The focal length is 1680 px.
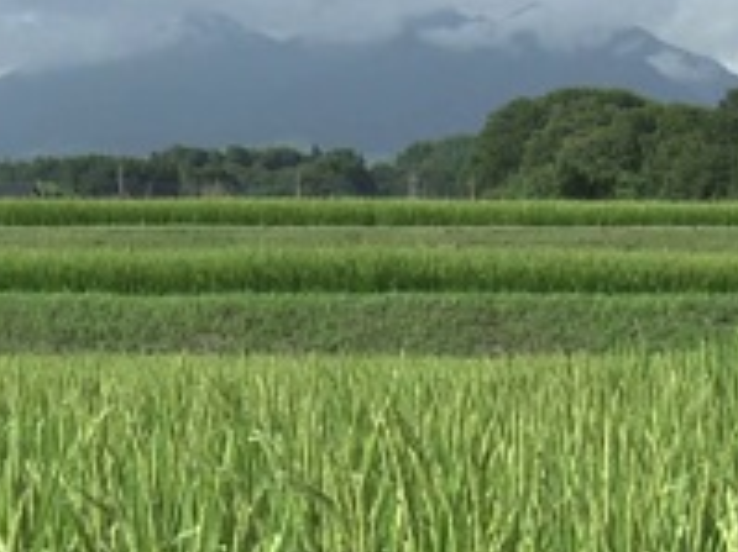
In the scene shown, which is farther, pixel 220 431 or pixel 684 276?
pixel 684 276

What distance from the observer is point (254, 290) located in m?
22.6

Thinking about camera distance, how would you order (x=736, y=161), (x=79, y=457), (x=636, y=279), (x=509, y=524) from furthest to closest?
(x=736, y=161) > (x=636, y=279) > (x=79, y=457) > (x=509, y=524)

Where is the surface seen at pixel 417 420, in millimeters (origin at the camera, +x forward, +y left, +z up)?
(4061, -117, -352)

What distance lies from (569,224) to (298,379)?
88.9ft

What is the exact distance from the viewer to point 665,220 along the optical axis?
33706 mm

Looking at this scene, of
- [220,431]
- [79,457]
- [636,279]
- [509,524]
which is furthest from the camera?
[636,279]

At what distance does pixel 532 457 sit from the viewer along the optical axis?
3.05 meters

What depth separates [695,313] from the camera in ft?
66.1

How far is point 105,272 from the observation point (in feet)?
74.5

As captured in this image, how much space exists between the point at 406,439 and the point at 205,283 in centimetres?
2078

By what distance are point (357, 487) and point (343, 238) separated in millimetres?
28594

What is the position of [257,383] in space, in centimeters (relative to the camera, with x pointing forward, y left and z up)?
(583, 39, -38)

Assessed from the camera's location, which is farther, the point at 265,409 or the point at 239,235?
the point at 239,235

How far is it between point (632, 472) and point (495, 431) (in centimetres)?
70

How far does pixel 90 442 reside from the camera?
3107 mm

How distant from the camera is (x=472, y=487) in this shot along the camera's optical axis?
254cm

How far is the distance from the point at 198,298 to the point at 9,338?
2327 millimetres

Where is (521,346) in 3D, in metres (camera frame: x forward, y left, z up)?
(19.33, -1.75, -0.82)

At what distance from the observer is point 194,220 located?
109ft

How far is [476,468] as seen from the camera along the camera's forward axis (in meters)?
2.93

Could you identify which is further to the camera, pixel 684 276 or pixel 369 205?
pixel 369 205

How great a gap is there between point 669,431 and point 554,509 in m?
1.78
